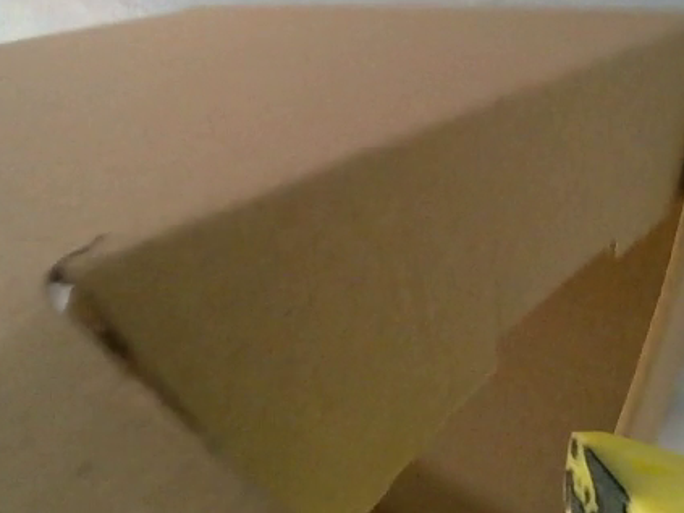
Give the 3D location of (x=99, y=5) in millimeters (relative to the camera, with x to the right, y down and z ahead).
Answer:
(-148, -154, 390)

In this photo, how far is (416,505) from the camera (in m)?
0.204

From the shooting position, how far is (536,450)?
0.587 ft

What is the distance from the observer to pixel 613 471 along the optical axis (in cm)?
7.5

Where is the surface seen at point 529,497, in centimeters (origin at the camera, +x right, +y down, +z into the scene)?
(5.4, 6.9, 18.1)

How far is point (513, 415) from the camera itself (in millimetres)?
181

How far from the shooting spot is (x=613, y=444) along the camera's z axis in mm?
82

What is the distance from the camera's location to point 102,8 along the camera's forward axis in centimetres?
38.8

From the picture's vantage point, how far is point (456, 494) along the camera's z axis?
0.194 metres

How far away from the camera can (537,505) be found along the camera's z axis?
0.592 feet

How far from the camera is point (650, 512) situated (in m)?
0.066
